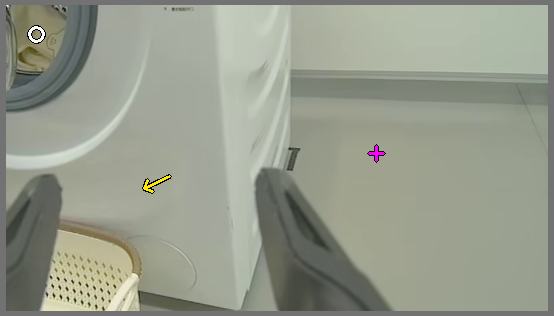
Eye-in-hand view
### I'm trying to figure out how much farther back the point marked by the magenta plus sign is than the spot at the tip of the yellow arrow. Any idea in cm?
45.7

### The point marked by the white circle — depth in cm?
61.8

